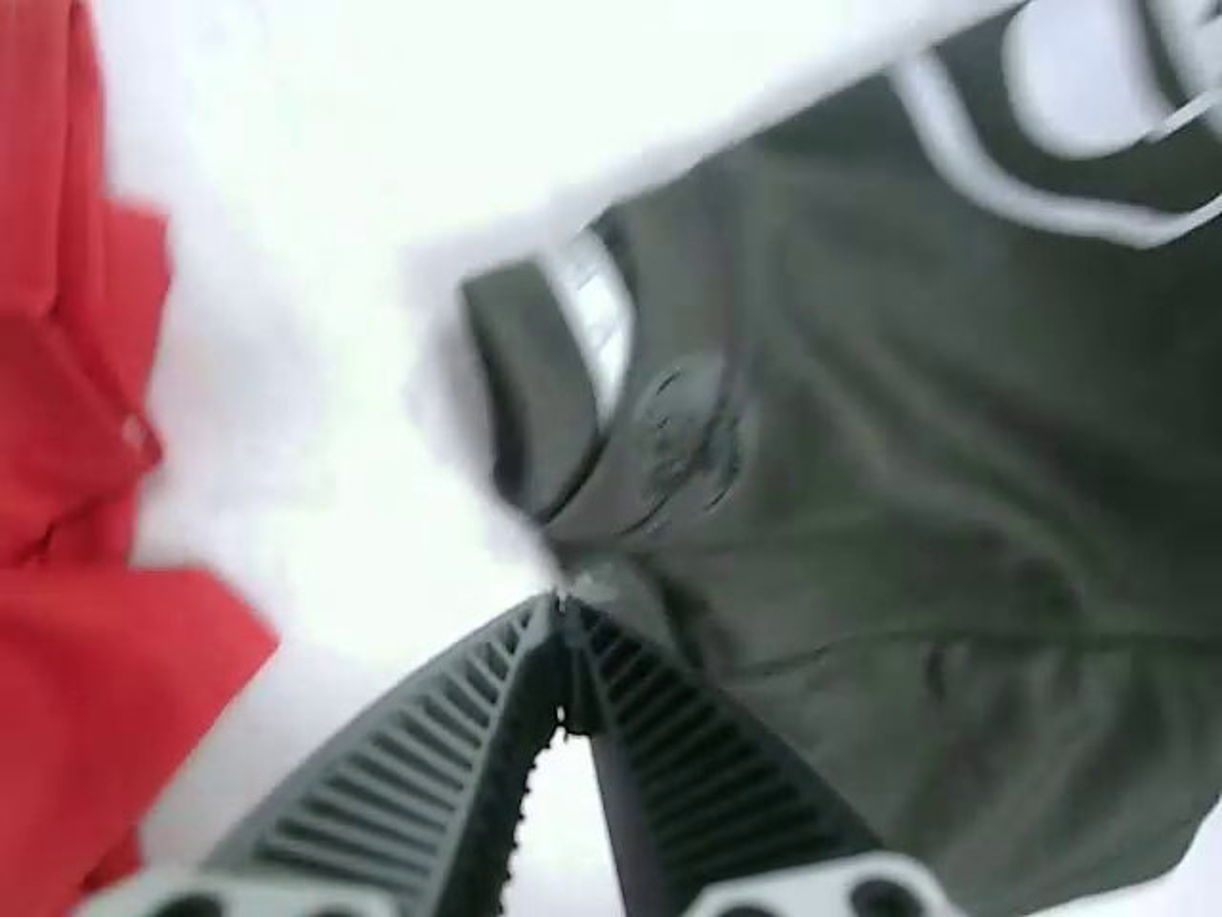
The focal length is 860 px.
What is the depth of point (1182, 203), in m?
0.184
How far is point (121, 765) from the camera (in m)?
0.207
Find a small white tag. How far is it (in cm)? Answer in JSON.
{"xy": [583, 272], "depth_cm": 19.1}
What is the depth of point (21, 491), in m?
0.198
